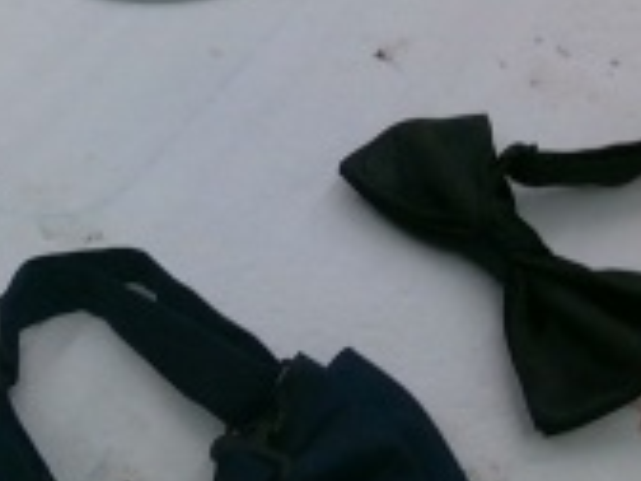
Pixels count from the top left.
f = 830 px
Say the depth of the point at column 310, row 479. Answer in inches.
7.2 in
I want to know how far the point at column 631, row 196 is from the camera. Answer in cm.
24.3 cm
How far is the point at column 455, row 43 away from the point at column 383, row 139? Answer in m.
0.061 m
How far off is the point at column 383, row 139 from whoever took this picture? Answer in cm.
24.4 cm
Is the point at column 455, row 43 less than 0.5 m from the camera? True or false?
true
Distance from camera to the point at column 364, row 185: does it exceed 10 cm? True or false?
true
